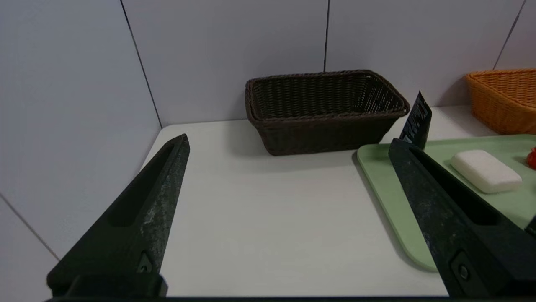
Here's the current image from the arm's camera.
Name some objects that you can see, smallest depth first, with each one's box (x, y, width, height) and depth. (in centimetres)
1. green tray: [357, 135, 179, 136]; 40.7 cm
2. white rectangular block: [451, 150, 71, 43]; 42.7 cm
3. black packet: [399, 91, 33, 59]; 43.3 cm
4. red object: [526, 147, 10, 22]; 46.9 cm
5. orange wicker basket: [466, 69, 70, 65]; 52.7 cm
6. dark brown wicker basket: [245, 70, 165, 85]; 63.9 cm

